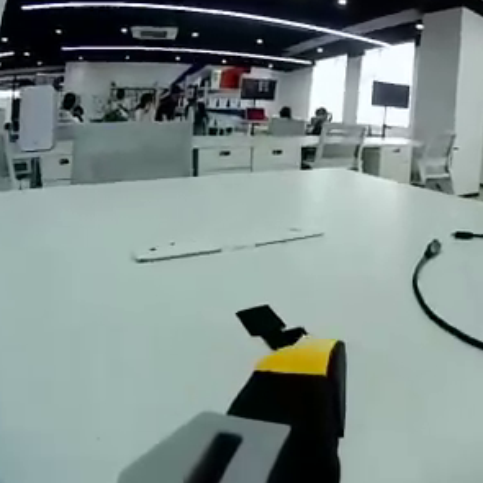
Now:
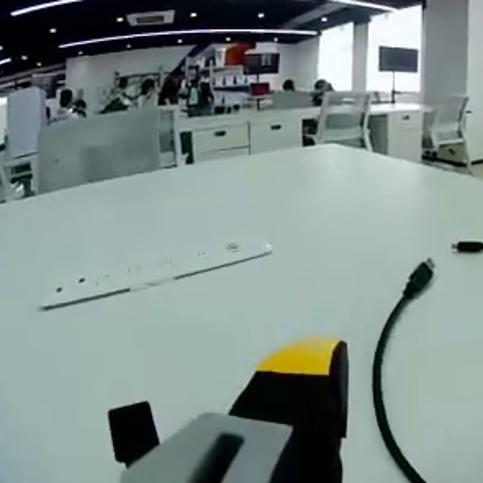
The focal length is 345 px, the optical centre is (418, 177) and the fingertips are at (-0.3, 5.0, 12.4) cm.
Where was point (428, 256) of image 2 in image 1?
[433, 238]
